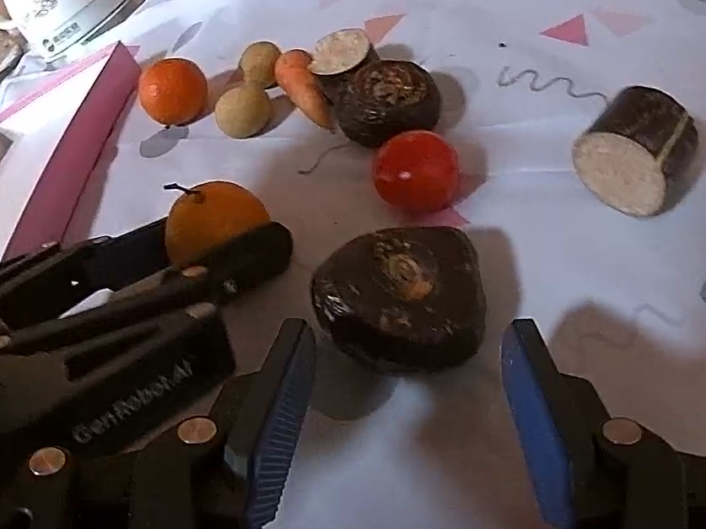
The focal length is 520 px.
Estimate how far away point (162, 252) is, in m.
0.184
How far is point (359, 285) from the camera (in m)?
0.136
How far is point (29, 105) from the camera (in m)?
0.350
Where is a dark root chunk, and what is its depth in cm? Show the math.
Position in the image: (398, 300)
Edge pixels: (312, 310), (484, 293)
Span in the image = √((484 − 312)² + (310 − 293)²) = 173 px
Physical span ≈ 4.6 cm
Distance = focal length × physical span ÷ span in the image = 520 × 4.6 ÷ 173 = 13.8 cm
